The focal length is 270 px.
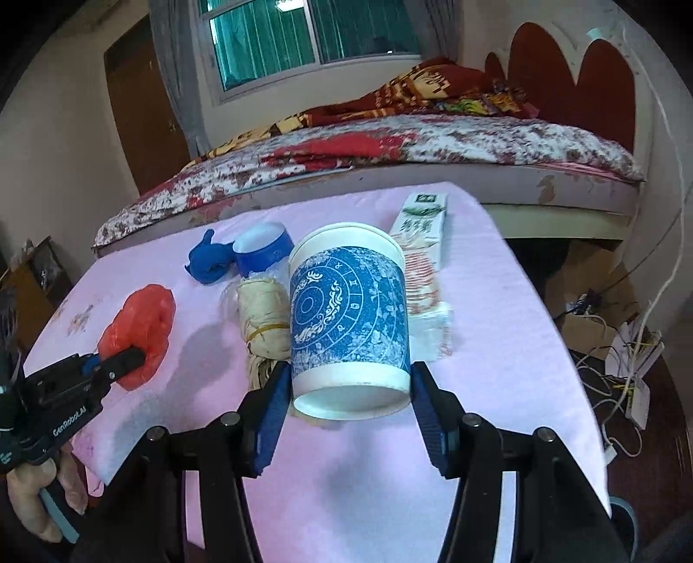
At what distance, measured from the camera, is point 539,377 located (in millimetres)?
154

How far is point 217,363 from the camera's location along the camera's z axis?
23.0cm

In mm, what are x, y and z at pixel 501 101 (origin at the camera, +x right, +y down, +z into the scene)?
(726, -942, 851)

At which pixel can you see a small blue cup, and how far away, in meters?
[264, 249], 0.277 meters

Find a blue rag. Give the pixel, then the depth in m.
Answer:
(208, 260), 0.315 m

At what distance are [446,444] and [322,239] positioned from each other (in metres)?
0.10

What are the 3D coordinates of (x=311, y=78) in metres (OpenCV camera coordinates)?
(-0.276, -1.603, 1.428)

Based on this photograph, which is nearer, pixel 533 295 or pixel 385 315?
pixel 385 315

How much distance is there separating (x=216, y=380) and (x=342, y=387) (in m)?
0.17

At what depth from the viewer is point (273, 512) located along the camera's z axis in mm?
124

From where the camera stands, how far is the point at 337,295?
110 millimetres

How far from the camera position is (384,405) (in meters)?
0.12

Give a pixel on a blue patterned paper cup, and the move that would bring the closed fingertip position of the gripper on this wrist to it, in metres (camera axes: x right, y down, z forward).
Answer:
(351, 321), offset (0.000, -0.028, -0.024)

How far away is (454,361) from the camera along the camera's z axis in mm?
185

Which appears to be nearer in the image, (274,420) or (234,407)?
(274,420)

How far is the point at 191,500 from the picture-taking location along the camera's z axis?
0.388 feet

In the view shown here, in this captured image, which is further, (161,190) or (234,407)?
(161,190)

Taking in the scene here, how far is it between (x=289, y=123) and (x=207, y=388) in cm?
134.7

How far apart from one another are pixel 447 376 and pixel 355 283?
113 mm

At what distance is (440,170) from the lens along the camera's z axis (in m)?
0.48
